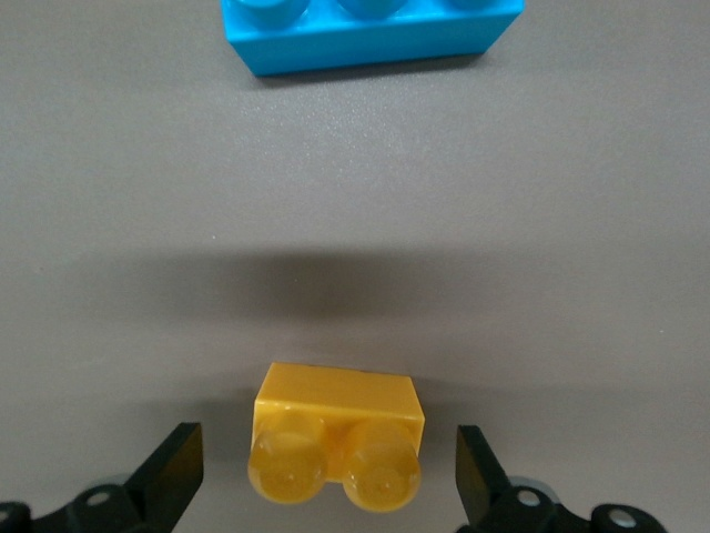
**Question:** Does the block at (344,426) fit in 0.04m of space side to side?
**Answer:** nope

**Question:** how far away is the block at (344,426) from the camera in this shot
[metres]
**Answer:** 0.155m

